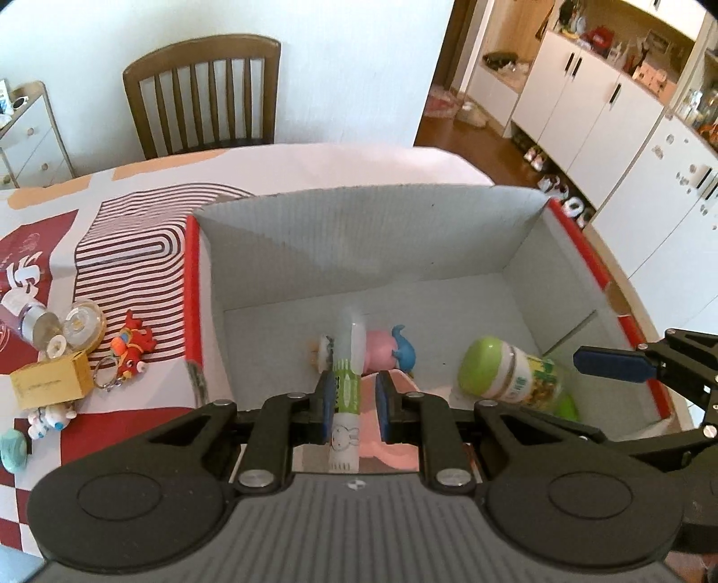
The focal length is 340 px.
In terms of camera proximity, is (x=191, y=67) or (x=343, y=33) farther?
(x=343, y=33)

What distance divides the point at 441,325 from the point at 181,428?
238 millimetres

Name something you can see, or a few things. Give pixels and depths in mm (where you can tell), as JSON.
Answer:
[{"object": "round clear case", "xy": [83, 323]}, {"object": "glue stick", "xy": [345, 395], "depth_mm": 197}, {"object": "wooden chair", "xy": [213, 49], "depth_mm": 670}, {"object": "bottle", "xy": [27, 314]}, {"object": "table", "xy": [148, 215], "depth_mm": 300}, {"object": "yellow carton", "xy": [49, 381]}]

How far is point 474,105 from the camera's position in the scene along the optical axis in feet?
7.217

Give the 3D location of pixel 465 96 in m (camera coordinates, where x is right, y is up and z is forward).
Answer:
(0.911, 1.680, 2.322)

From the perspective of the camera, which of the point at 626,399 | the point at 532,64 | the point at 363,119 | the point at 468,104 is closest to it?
the point at 626,399

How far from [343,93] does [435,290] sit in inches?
36.63

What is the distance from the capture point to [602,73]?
3.798 ft

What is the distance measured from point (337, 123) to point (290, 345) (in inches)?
39.79

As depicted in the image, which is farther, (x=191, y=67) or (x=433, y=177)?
(x=191, y=67)

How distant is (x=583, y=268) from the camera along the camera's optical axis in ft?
0.718

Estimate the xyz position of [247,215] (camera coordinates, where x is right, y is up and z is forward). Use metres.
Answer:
(-0.065, 0.050, 0.189)

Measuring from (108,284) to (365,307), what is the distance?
23.9 centimetres

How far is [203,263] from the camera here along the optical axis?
0.558ft

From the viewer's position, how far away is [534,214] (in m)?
0.257

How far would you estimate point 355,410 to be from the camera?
19.5 centimetres

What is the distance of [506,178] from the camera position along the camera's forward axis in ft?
6.113

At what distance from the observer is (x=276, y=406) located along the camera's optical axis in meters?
0.095
